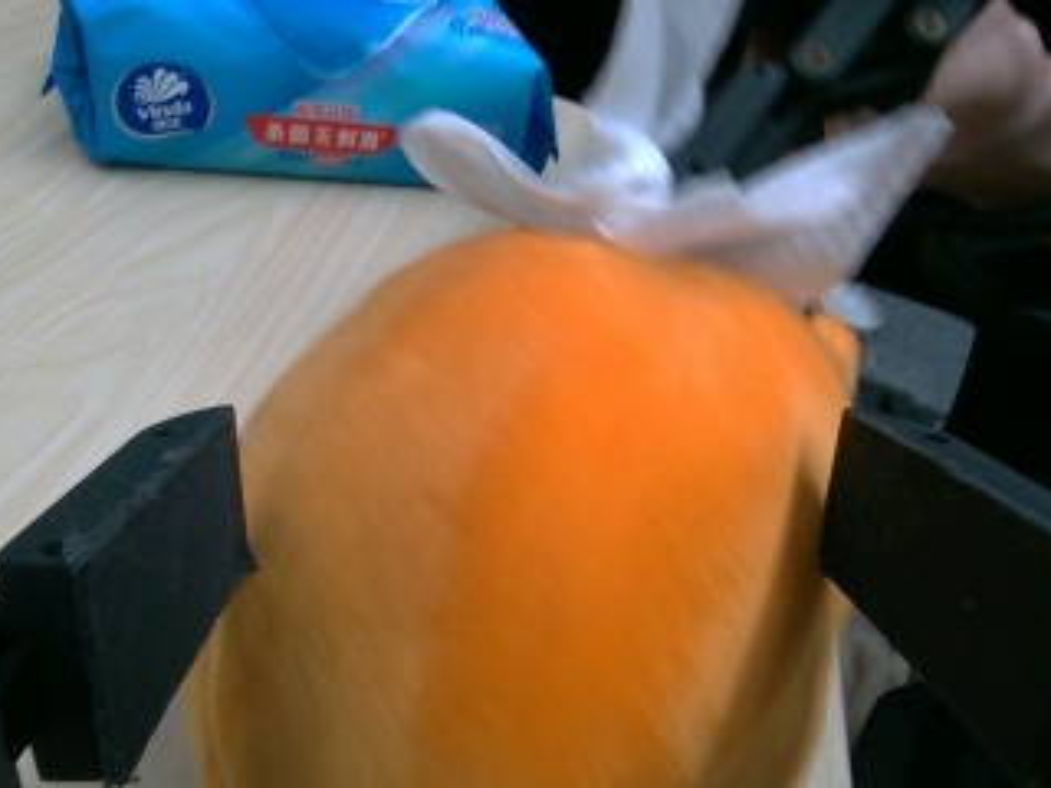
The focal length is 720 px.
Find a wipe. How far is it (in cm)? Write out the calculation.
Position in the image: (224, 87)
Edge pixels: (60, 91), (550, 91)
Size in pixels = 550 - 60 = 490 px
Physical size ≈ 19.7 cm
Depth = focal length · physical size / size in pixels = 720 · 19.7 / 490 = 28.9 cm
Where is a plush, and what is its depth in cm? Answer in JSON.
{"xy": [533, 612], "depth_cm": 9.9}
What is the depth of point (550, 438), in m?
0.100
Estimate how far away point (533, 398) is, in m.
0.109
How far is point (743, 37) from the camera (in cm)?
16.4
